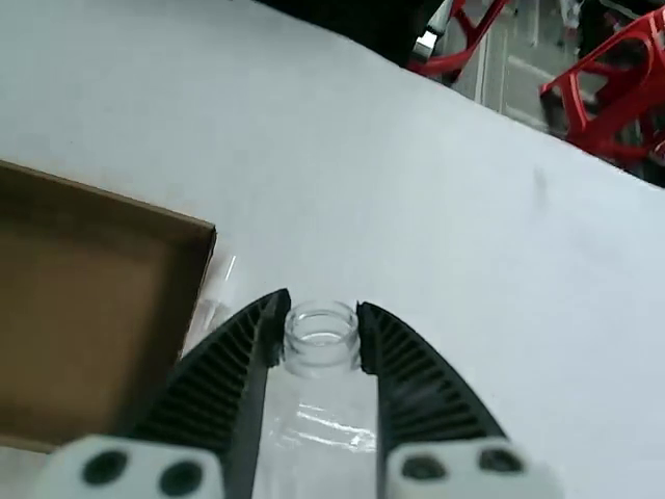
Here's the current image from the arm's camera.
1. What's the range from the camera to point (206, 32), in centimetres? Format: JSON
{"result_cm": 42.5}
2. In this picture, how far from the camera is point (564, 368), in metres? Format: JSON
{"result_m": 0.429}
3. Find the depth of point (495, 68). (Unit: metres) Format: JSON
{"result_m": 1.441}
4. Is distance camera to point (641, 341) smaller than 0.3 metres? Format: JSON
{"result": false}
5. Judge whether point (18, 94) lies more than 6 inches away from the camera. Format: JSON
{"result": true}
